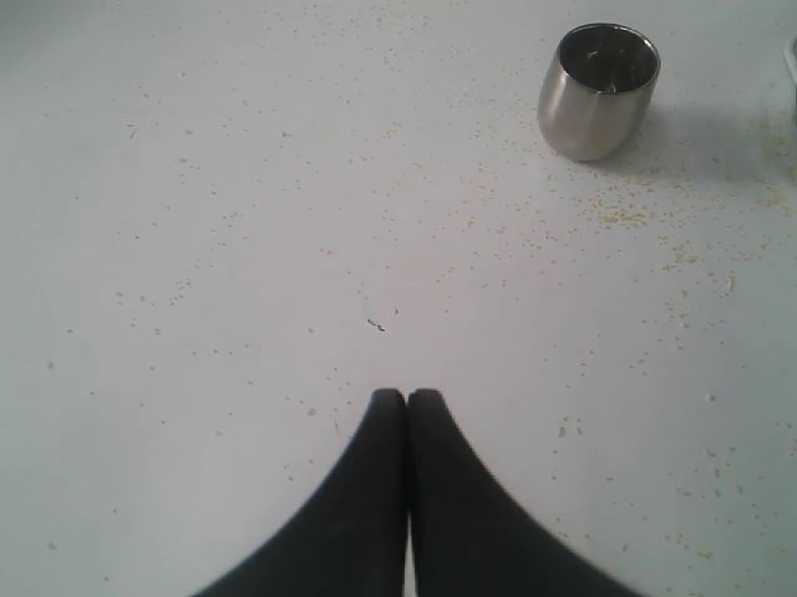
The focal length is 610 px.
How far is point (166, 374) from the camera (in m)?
0.385
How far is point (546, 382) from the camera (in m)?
0.376
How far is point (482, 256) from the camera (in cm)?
42.2
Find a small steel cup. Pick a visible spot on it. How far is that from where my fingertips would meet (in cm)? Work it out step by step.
Where the fingertips would meet: at (404, 434), depth ≈ 12.0 cm
Small steel cup: at (595, 93), depth ≈ 39.0 cm
Ahead = object depth - fingertip depth = 39.0 - 12.0 = 27.0 cm
Right of the fingertips ≈ 12.4 cm
Down from the fingertips ≈ -14.4 cm
Distance = √(ahead² + right² + down²) = √(27.0² + 12.4² + (-14.4)²) = 33.0 cm
